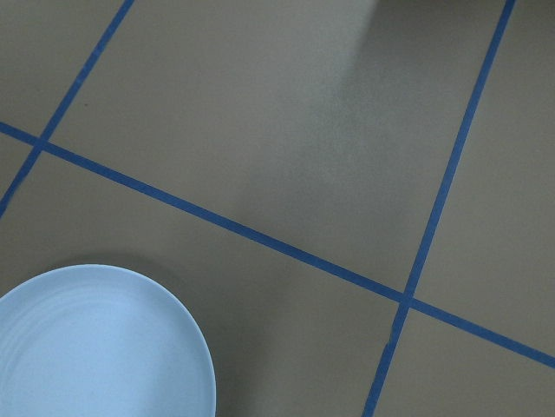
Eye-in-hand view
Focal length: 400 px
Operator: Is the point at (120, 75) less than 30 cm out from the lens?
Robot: nope
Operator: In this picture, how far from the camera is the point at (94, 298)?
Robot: 37.5 cm
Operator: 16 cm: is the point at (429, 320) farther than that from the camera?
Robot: yep
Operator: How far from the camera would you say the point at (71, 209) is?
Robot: 39.8 cm
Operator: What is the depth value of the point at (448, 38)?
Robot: 46.1 cm
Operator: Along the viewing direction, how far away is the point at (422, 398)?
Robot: 37.5 cm
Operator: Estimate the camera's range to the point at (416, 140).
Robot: 43.1 cm
